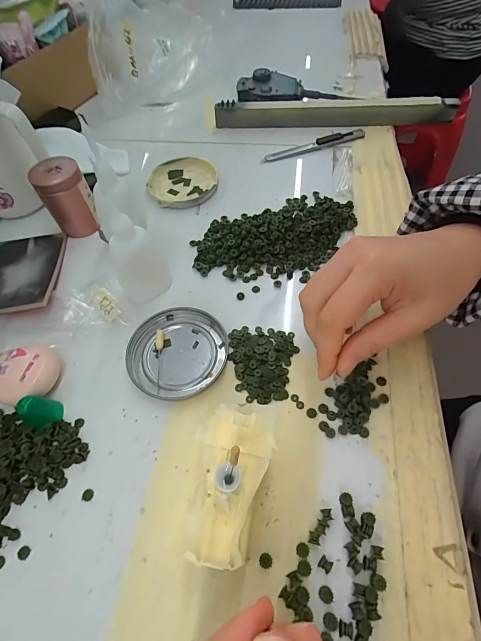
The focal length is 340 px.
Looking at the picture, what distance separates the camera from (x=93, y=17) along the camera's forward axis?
445 millimetres

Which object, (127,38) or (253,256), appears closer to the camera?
(253,256)

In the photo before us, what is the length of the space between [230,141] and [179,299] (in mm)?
252

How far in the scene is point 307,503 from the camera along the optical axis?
216 millimetres

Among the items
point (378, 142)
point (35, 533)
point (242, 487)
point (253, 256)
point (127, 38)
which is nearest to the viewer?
point (242, 487)

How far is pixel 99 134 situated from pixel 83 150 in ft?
0.308

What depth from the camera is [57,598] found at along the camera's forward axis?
0.647 feet

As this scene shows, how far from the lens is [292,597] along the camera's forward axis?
0.187 m

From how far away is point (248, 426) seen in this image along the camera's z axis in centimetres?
21.0

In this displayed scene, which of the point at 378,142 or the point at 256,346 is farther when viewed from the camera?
the point at 378,142

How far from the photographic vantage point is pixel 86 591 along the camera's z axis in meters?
0.198

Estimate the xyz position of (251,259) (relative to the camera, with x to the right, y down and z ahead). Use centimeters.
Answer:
(1.0, -5.7, 31.7)

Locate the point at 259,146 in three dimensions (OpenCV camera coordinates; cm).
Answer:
(2.4, -21.8, 42.5)

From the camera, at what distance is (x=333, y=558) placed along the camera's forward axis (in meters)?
0.198

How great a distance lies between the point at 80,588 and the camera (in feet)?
0.652

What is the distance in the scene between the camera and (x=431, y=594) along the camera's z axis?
0.621 feet

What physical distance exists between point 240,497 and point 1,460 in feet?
0.536

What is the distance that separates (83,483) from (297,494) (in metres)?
0.143

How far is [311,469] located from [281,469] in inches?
0.78

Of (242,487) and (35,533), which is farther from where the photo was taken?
(35,533)

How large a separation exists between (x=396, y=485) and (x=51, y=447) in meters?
0.234

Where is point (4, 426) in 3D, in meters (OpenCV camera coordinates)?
(-0.171, 0.076, 0.245)

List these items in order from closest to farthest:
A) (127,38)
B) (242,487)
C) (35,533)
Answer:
1. (242,487)
2. (35,533)
3. (127,38)
